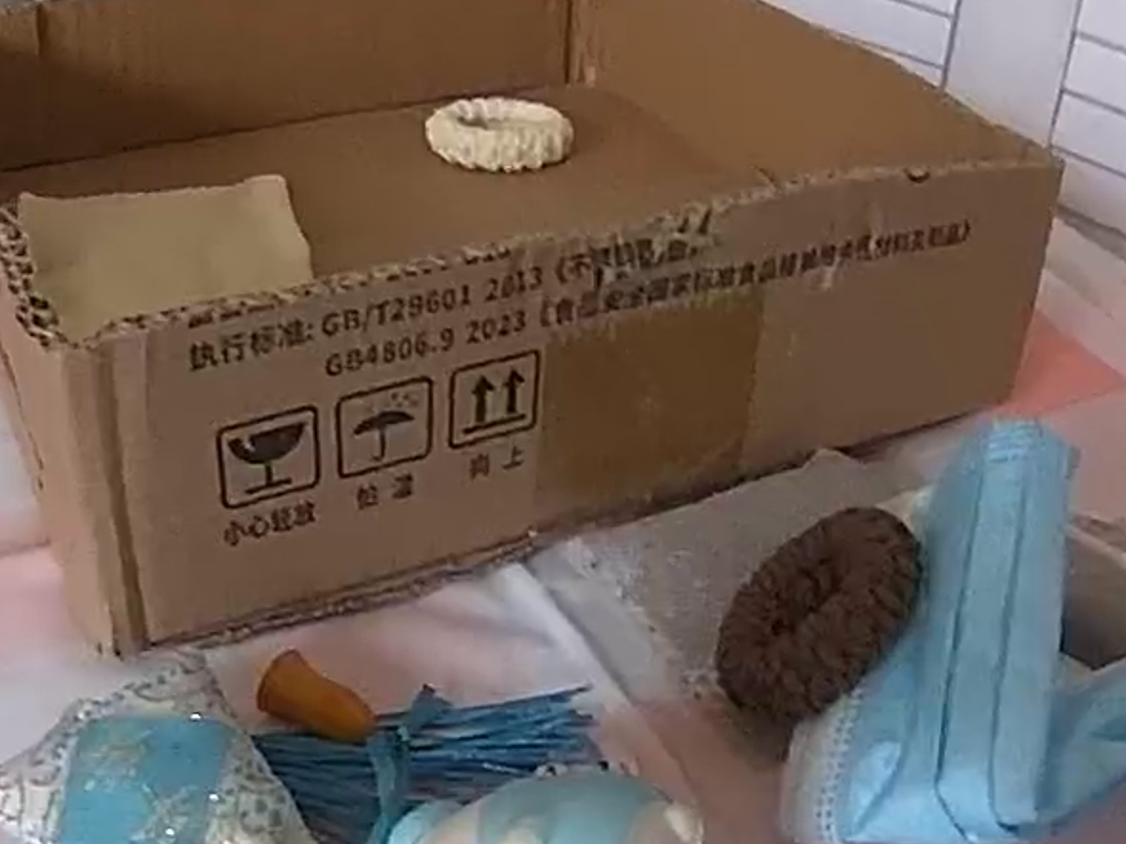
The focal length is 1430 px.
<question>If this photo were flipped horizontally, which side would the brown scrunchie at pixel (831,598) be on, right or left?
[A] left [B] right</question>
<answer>A</answer>
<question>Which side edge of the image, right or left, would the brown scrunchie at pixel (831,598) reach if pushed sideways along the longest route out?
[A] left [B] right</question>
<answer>A</answer>
